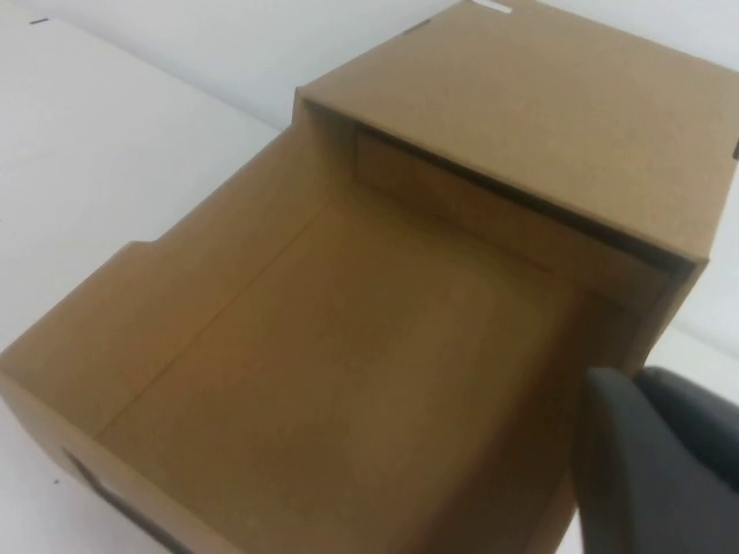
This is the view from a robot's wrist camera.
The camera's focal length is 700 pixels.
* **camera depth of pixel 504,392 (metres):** 0.49
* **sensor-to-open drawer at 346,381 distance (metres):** 0.49
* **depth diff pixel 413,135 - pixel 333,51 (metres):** -0.25
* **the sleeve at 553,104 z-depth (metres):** 0.50
